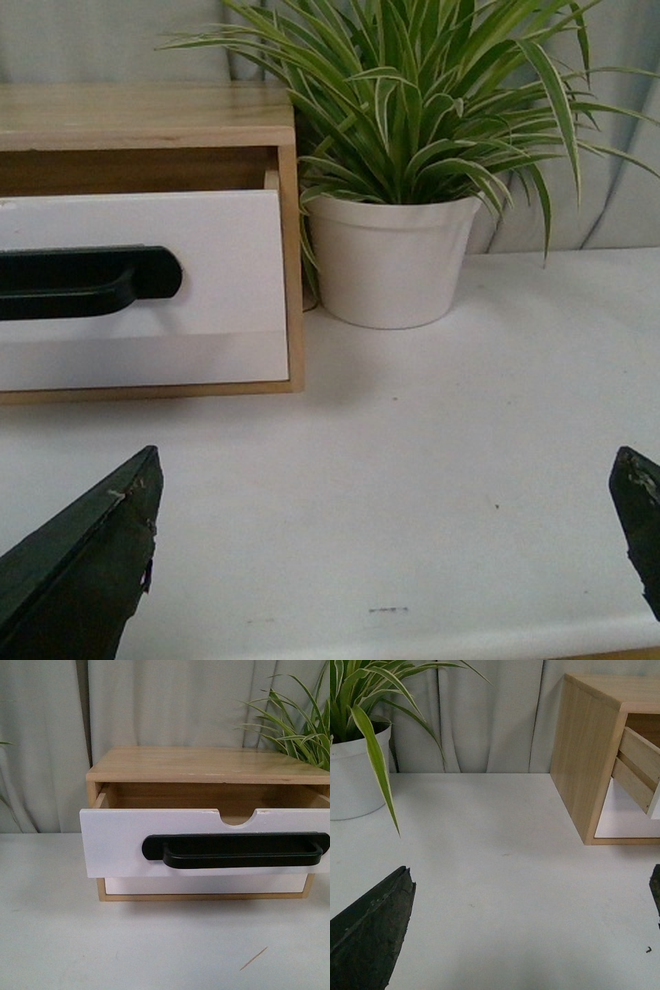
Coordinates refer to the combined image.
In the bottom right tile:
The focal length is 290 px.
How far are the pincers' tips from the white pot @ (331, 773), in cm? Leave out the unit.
40.8
